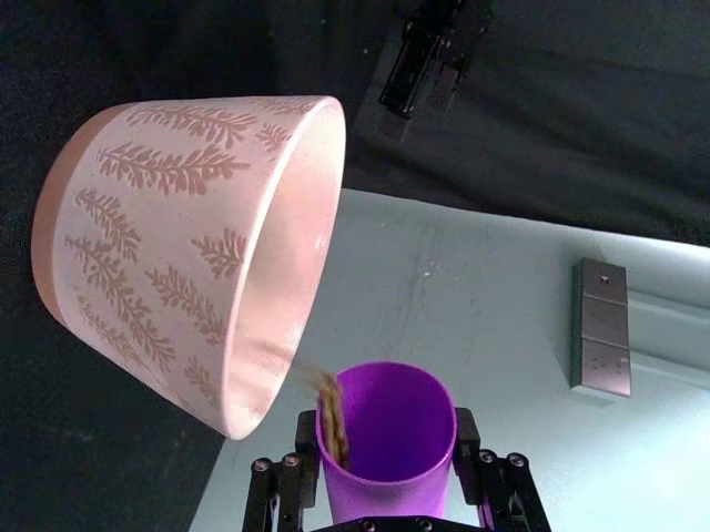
Q1. Where in the image do you see any cup, and how far from the camera (in m)?
A1. <388, 426>, 0.173 m

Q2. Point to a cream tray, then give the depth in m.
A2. no cream tray in this image

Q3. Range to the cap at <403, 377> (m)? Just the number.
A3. not in this picture

